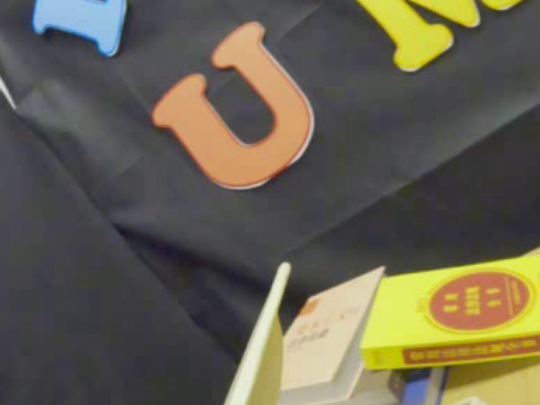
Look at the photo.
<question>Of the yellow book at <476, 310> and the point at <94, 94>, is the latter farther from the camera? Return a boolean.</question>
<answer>true</answer>
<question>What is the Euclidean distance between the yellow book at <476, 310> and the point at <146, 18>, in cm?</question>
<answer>about 89.7 cm</answer>
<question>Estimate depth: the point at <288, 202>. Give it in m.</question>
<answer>about 0.929 m</answer>
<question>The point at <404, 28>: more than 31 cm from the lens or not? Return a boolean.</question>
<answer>true</answer>
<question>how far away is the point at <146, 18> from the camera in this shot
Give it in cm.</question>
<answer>about 89.7 cm</answer>
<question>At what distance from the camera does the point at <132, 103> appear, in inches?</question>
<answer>about 39.0 in</answer>
